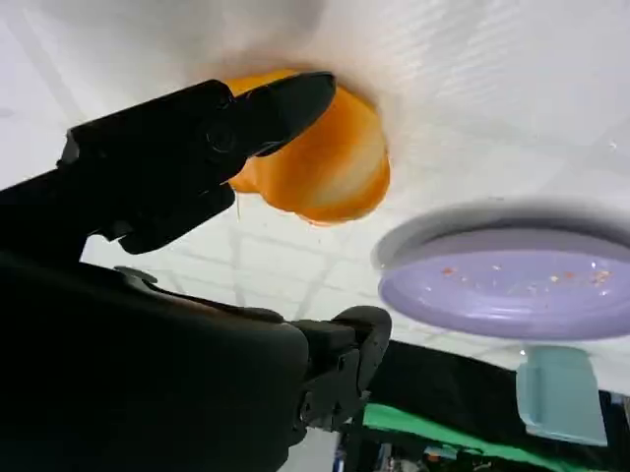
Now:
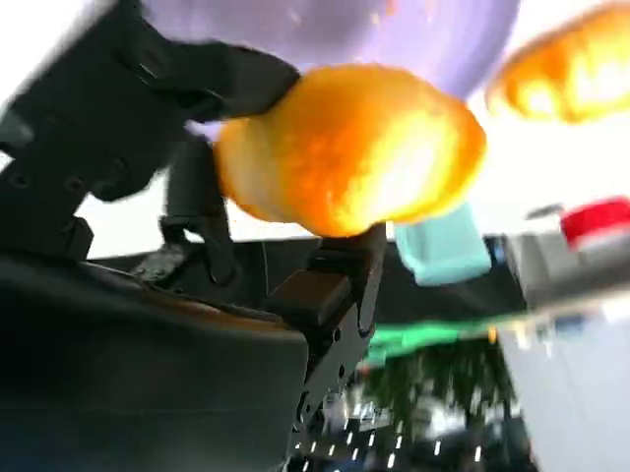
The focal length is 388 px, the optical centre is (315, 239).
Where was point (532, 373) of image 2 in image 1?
out of view
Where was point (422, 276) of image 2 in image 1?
[533, 429]
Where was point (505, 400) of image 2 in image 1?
out of view
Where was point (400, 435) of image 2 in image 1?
out of view
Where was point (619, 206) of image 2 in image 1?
out of view
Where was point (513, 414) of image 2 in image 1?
out of view
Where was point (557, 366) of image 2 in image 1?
out of view
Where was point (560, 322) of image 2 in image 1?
out of view
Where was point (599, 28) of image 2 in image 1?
out of view
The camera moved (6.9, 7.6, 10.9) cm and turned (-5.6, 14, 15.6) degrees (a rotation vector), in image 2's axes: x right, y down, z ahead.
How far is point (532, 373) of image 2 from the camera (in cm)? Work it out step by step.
Same point in image 1: out of view, so can't triangulate
Estimated depth ≈ 205.9 cm
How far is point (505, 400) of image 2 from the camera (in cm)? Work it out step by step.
Same point in image 1: out of view, so can't triangulate
Estimated depth ≈ 359.8 cm
